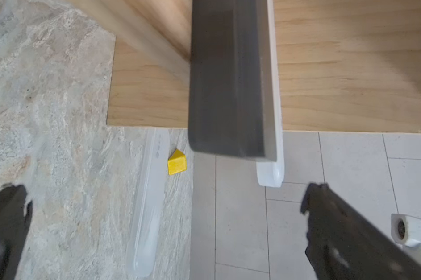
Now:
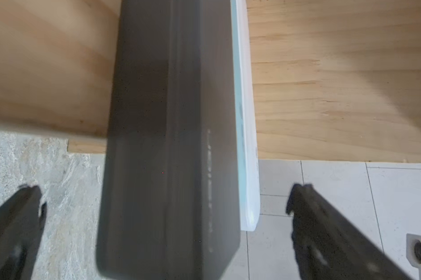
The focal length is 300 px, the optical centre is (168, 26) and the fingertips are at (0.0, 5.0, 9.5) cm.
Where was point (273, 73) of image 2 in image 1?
[296, 54]
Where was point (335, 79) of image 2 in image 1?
[355, 59]
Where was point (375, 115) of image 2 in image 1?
[392, 91]
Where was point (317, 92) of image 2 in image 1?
[338, 71]
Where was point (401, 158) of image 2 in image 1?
[416, 128]
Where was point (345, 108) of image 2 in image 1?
[364, 85]
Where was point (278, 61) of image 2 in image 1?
[301, 43]
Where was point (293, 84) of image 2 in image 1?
[315, 64]
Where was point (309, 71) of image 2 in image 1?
[330, 52]
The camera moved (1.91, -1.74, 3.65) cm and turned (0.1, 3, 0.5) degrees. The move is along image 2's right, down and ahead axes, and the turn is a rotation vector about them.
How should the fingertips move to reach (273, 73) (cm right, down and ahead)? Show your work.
Same point in image 1: (296, 54)
Lens distortion: small
Corrected for the turn = (296, 54) rotated by (-0.1, -3, -0.5) degrees = (278, 53)
Parallax in y = 53 − 73 = -20 px
Pixels from centre = 53 − 26 = 27 px
Depth = (focal length × move down − pixels from centre × move ahead) ÷ parallax = (300 × (-1.74) − 27 × 3.65) ÷ (-20) = (-522 − 98.55) ÷ (-20) = -620.55 ÷ (-20) = 31.0 cm
Right of the camera ≈ 10.9 cm
Down from the camera ≈ 4.6 cm
From the fingertips = (right, down, depth) − fingertips = (10.9, 4.6, 31.0) − (0.0, 5.0, 9.5) = (10.9, -0.4, 21.5) cm
Between the fingers? no
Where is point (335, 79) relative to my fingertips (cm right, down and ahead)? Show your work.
Same point in image 1: (355, 59)
Lens distortion: small
Corrected for the turn = (355, 59) rotated by (-0.1, -3, -0.5) degrees = (334, 57)
Parallax in y = 57 − 79 = -22 px
Pixels from centre = 57 − 26 = 31 px
Depth = (focal length × move down − pixels from centre × move ahead) ÷ parallax = (300 × (-1.74) − 31 × 3.65) ÷ (-22) = (-522 − 113.15) ÷ (-22) = -635.15 ÷ (-22) = 28.9 cm
Right of the camera ≈ 16.1 cm
Down from the camera ≈ 4.8 cm
From the fingertips = (right, down, depth) − fingertips = (16.1, 4.8, 28.9) − (0.0, 5.0, 9.5) = (16.1, -0.2, 19.4) cm
Between the fingers? no
